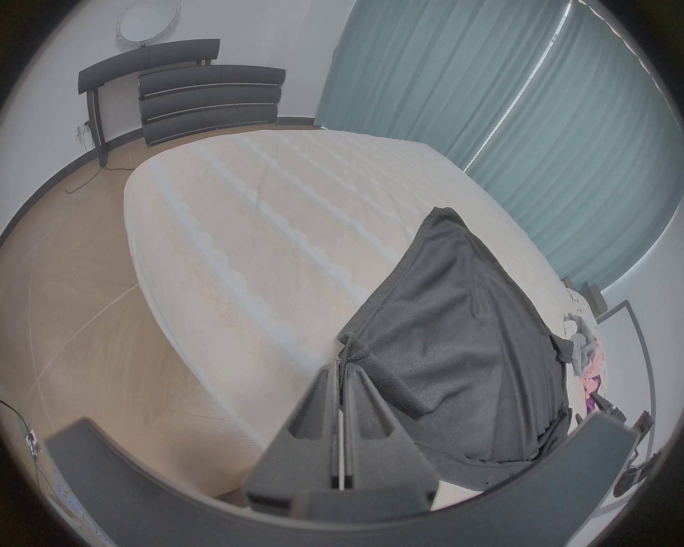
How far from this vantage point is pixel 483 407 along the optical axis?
128 mm

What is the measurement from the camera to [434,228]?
26.4 centimetres

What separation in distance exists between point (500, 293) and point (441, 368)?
0.20 meters

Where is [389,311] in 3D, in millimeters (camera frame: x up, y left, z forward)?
(-34, -42, 159)

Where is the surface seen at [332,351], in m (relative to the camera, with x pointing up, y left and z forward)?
(-0.061, 0.007, 0.137)

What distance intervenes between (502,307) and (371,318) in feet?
0.75

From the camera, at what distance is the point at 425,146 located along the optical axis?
96.5 cm

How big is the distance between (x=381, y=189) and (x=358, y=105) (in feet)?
5.83

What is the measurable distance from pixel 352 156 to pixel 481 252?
13.15 inches

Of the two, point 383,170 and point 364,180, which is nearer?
point 364,180

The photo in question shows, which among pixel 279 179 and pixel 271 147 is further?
pixel 271 147

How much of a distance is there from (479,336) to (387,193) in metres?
0.28

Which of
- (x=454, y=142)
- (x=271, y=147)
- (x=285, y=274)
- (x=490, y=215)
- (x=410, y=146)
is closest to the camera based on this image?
(x=285, y=274)

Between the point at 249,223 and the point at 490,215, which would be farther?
the point at 490,215

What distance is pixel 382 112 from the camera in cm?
128.9

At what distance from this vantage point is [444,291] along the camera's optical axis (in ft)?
0.64

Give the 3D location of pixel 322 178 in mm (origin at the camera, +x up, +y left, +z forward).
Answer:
(150, 30, 272)

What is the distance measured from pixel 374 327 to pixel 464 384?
4.35 inches

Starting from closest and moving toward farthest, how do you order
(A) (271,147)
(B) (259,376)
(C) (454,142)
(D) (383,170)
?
1. (B) (259,376)
2. (A) (271,147)
3. (D) (383,170)
4. (C) (454,142)

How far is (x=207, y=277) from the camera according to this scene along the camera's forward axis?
13.3cm

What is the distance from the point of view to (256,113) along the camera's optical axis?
1251 millimetres

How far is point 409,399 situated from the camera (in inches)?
4.64

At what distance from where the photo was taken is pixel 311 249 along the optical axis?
0.18 m
